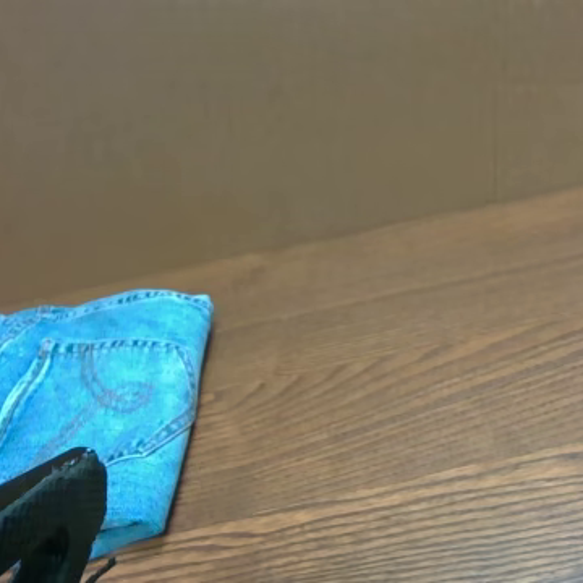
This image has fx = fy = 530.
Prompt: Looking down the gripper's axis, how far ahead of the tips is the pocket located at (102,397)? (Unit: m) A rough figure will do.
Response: I'd say 0.22 metres.

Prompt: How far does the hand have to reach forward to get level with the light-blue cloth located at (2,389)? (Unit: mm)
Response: Still 229 millimetres.

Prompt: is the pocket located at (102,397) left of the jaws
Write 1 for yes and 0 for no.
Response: 1

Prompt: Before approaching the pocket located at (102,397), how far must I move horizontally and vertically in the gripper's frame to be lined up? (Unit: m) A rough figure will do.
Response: Go 0.17 metres to the left and 0.15 metres down.

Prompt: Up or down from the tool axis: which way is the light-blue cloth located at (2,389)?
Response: It's down.

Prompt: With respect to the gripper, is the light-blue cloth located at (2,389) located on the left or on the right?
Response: left

